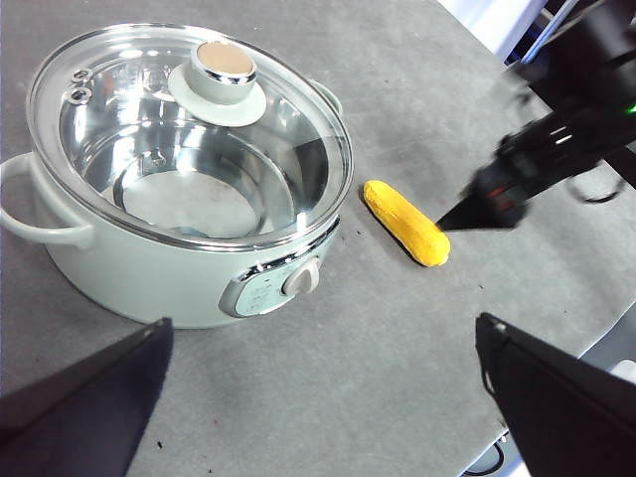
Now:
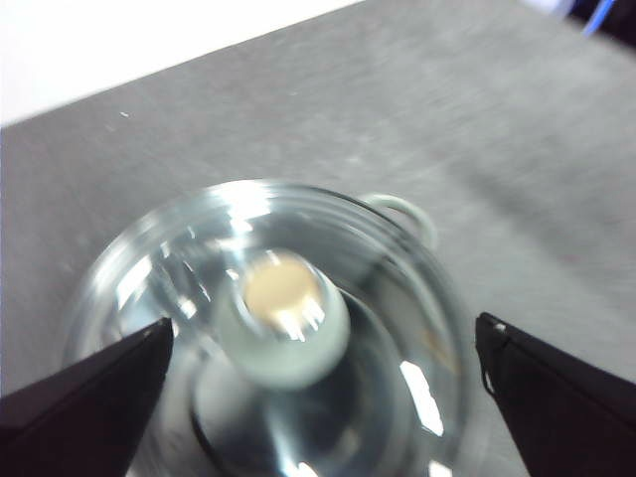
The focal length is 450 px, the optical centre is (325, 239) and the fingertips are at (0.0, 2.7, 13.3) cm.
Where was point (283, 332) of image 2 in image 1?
[217, 74]
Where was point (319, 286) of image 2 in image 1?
[251, 70]
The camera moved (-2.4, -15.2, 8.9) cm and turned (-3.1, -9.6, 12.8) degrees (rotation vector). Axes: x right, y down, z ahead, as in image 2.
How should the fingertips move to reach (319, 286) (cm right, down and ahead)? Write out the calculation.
In image 1: (251, 70)
Lens distortion: small
Without the rotation = (251, 70) rotated by (3.1, 9.6, -12.8) degrees = (288, 58)
Parallax in y = 58 − 286 = -228 px
Pixels from centre = 58 − 239 = -181 px
Depth = (focal length × move down − pixels from centre × move ahead) ÷ parallax = (450 × (-15.2) − (-181) × 8.9) ÷ (-228) = (-6840 − (-1610.9)) ÷ (-228) = -5229.1 ÷ (-228) = 22.9 cm
Right of the camera = (x − centre x) × depth ÷ focal length = (319 − 325) × 22.9 ÷ 450 = -0.3 cm
Down from the camera = (y − centre y) × depth ÷ focal length = (286 − 239) × 22.9 ÷ 450 = 2.4 cm
Offset = (right, down, depth) − fingertips = (-0.3, 2.4, 22.9) − (0.0, 2.7, 13.3) = (-0.3, -0.3, 9.6) cm
Between the fingers? no
